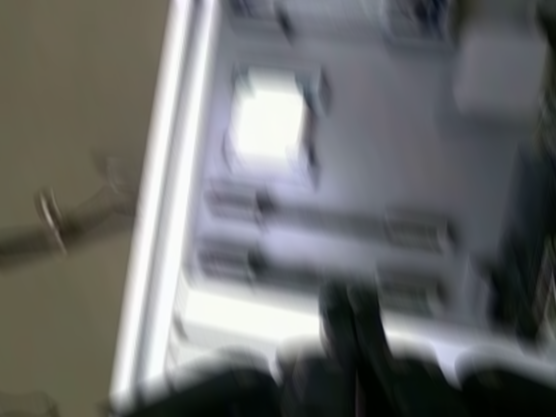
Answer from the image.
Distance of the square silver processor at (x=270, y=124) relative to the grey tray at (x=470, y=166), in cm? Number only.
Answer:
12.0
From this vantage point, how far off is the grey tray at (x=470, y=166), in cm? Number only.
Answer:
30.1
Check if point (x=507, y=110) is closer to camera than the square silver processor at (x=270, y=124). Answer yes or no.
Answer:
Yes
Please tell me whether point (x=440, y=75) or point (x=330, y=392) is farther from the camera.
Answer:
point (x=440, y=75)
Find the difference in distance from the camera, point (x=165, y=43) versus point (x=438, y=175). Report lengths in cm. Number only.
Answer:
92.7
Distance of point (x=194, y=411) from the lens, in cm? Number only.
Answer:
9.4
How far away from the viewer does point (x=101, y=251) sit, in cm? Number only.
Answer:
131.9
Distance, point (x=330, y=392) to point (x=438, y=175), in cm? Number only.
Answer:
23.0
